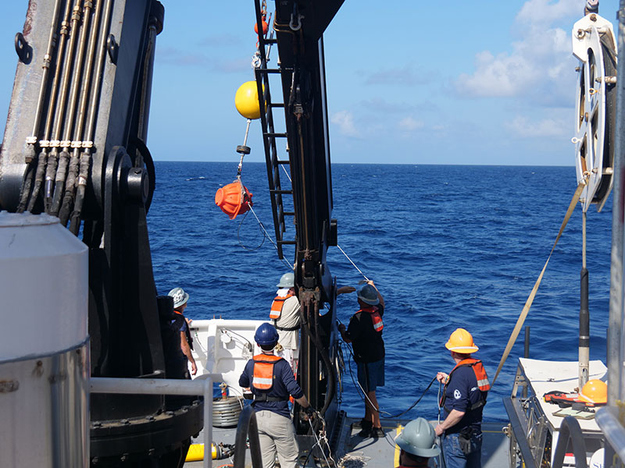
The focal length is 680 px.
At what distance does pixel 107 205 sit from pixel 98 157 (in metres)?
0.31

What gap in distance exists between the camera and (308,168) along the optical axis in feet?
21.3

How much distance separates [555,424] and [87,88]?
395cm

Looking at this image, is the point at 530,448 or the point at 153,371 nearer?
the point at 153,371

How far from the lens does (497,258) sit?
3117cm

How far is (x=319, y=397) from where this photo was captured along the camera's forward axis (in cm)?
778

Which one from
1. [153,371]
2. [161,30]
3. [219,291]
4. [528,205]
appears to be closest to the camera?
[153,371]

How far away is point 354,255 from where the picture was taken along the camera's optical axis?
3147 centimetres

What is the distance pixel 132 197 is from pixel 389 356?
12.4 metres

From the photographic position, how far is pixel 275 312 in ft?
28.0

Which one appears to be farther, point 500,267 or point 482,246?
point 482,246

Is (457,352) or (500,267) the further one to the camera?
(500,267)

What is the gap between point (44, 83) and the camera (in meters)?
4.02

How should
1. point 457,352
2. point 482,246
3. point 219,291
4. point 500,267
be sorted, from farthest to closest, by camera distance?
point 482,246
point 500,267
point 219,291
point 457,352

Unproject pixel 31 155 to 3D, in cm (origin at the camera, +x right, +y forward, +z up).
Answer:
(-161, 393, 45)

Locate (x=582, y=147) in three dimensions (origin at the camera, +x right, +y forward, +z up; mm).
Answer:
(2126, 5383, 686)

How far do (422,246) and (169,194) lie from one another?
4333 cm

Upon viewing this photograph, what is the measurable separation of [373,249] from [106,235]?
98.1 ft

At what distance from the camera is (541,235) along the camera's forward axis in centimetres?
3925

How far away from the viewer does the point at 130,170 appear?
400 centimetres

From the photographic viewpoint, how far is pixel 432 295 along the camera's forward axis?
22828 millimetres

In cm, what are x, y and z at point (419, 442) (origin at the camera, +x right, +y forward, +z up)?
(72, 464, -142)

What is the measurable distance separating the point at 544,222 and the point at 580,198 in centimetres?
4323
